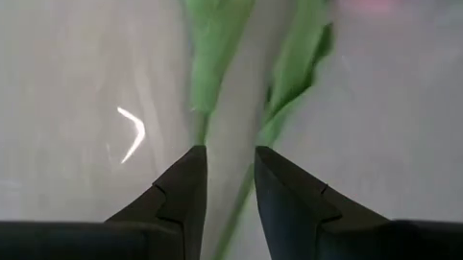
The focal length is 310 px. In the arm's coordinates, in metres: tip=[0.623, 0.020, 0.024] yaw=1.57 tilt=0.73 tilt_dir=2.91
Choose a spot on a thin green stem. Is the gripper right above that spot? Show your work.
Thin green stem: at (228, 230)
Spot straight below the gripper: (215, 174)
Gap right in the picture ≈ 0.005 m
Gap up in the picture ≈ -0.023 m
Picture right, in the arm's axes = (cos(yaw), sin(yaw)) = (cos(1.57), sin(1.57)) = (0.001, 1.000)
Picture up, in the arm's axes = (-sin(yaw), cos(yaw)) = (-1.000, 0.001)
Move = gap right · picture right + gap up · picture up = 0.005 · (0.001, 1.000) + (-0.023) · (-1.000, 0.001) = (0.023, 0.005) m
Goal = tip + move = (0.623, 0.020) + (0.023, 0.005) = (0.646, 0.025) m
Length of the move = √(0.023² + 0.005²) = 0.024 m
Lined up (within 0.02 m)? 0.024 ≥ 0.02, so no
